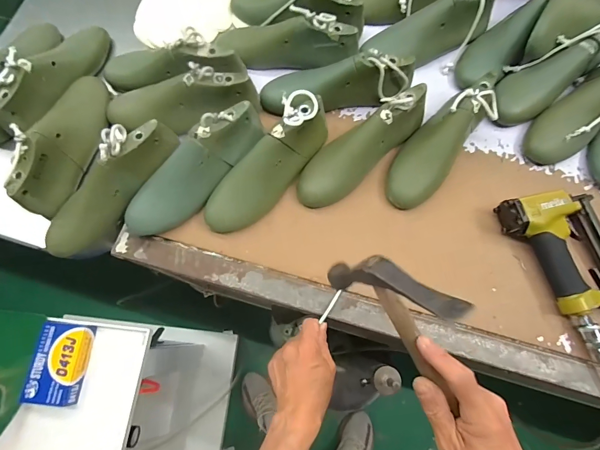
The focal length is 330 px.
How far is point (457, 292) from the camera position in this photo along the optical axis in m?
0.48

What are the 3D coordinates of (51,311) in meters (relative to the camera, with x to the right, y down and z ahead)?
(-1.015, 0.353, 1.365)

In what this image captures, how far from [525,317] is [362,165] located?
311mm

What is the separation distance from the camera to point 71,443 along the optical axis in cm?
52.5

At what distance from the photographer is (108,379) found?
548 mm

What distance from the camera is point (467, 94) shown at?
0.48 meters

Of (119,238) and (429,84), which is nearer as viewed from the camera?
(119,238)

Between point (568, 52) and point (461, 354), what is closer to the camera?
point (461, 354)

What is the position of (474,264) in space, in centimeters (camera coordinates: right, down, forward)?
(25.4, 5.7, 48.4)

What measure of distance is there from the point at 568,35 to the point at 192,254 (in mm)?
672

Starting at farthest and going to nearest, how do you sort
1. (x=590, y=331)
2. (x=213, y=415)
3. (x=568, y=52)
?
(x=213, y=415) > (x=568, y=52) > (x=590, y=331)

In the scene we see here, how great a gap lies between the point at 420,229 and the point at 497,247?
0.11 meters

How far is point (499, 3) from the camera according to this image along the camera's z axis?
66.8 cm

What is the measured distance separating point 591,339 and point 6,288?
5.615ft

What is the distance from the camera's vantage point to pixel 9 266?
4.196 feet

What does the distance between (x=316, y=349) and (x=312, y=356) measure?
0.036 ft

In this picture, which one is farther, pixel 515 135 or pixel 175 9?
pixel 175 9

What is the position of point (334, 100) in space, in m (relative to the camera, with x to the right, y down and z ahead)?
(0.056, -0.204, 0.549)

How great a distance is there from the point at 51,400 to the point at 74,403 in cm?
3.1

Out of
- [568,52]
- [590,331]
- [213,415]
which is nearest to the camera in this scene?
[590,331]

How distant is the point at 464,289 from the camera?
476 mm

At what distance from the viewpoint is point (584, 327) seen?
43.9cm

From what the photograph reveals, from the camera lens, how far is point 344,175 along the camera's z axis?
507 millimetres
